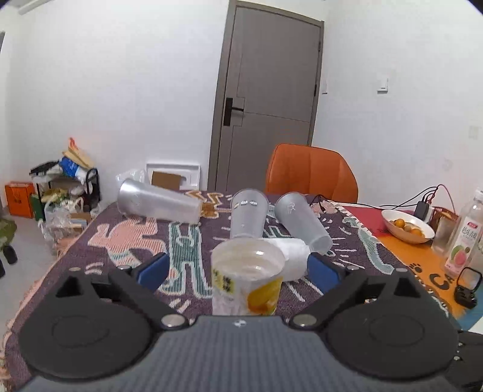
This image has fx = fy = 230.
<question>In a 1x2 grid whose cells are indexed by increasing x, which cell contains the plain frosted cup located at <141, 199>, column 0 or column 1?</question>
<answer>Column 0.</answer>
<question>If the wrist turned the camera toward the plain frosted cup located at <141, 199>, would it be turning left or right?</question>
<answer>Left.</answer>
